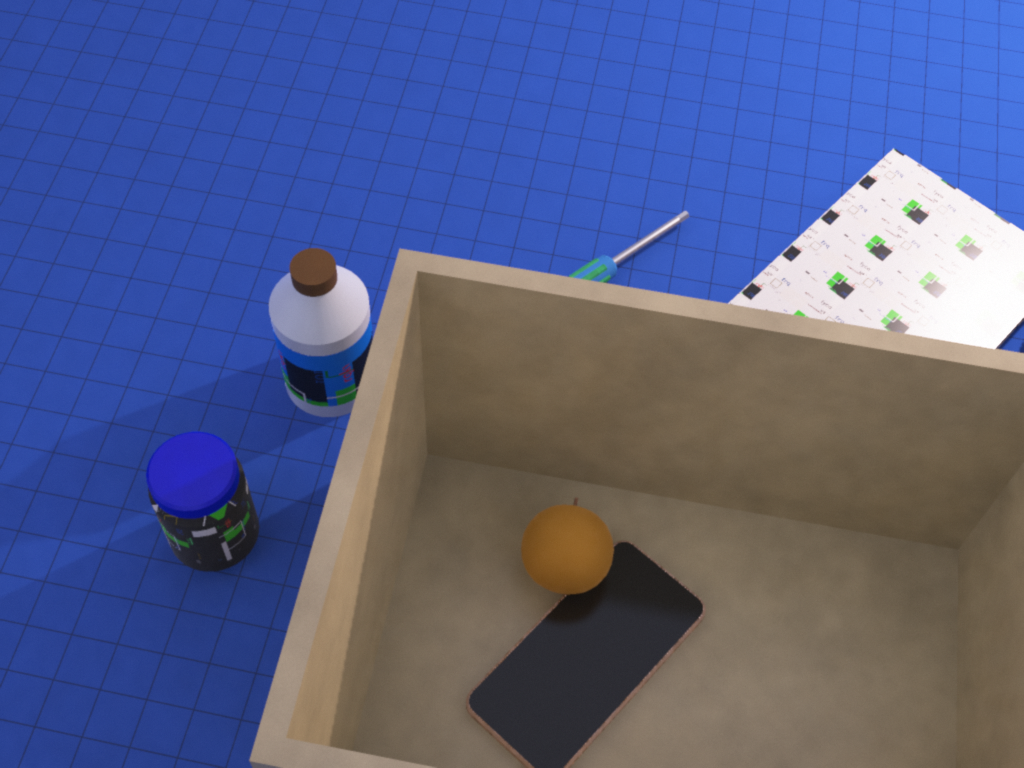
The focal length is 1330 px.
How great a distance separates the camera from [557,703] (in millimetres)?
837

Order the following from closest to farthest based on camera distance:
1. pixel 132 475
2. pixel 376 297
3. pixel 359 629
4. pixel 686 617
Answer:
pixel 359 629
pixel 686 617
pixel 132 475
pixel 376 297

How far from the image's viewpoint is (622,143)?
110.1 centimetres

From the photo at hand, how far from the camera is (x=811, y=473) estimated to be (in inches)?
33.91

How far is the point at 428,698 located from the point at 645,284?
0.366 metres

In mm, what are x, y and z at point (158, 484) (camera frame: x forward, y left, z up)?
(818, 218, -62)

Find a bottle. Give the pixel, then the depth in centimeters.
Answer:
(321, 332), 87.2 centimeters

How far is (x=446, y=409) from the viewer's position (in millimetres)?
880

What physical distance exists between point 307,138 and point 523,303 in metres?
0.407

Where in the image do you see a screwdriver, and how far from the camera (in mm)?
(608, 265), 1010 mm

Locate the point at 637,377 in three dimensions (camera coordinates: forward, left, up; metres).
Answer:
(0.804, -0.076, 0.004)

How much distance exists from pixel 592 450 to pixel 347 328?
183mm

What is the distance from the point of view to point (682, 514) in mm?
919

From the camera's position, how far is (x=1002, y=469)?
0.814 metres

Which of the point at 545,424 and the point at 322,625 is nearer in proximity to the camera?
the point at 322,625

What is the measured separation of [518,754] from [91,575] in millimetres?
310

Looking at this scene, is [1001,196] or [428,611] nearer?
[428,611]

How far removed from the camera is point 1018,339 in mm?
1008

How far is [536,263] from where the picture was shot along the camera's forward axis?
103.3 cm
